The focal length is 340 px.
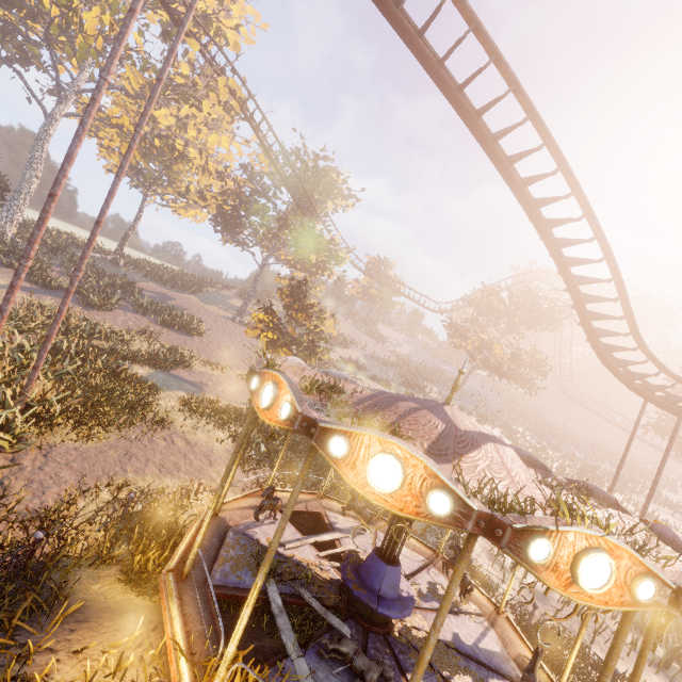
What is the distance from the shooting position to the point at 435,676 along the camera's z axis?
584 cm

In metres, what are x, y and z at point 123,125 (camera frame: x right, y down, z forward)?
(-19.92, -19.73, 31.17)

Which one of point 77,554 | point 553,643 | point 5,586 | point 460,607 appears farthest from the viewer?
point 553,643

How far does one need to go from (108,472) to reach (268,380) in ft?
21.8

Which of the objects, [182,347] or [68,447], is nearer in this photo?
[68,447]

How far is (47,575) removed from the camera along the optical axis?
18.5 feet

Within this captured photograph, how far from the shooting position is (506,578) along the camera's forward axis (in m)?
12.9

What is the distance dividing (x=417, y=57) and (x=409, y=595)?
1350 cm

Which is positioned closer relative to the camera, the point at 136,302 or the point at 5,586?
the point at 5,586

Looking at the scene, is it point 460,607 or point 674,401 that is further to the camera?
point 674,401

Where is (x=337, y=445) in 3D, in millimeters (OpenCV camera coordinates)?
(-40, 1128, 3666)

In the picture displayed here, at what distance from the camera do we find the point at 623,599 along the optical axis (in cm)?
317

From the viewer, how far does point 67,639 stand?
14.9 feet

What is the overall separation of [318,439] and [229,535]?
4.99 m

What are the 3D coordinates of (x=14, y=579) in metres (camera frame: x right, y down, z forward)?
(-5.29, 3.86, 5.52)

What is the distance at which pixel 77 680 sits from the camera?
13.5 ft

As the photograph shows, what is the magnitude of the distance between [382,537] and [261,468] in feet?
16.3

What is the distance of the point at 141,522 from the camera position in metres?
7.88

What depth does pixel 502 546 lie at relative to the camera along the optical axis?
10.1 ft

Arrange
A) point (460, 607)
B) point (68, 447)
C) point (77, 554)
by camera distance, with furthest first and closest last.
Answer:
point (68, 447) > point (460, 607) > point (77, 554)

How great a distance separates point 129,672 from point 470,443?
18.4 ft

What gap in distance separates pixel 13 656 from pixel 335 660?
428 centimetres

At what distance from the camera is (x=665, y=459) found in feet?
43.5
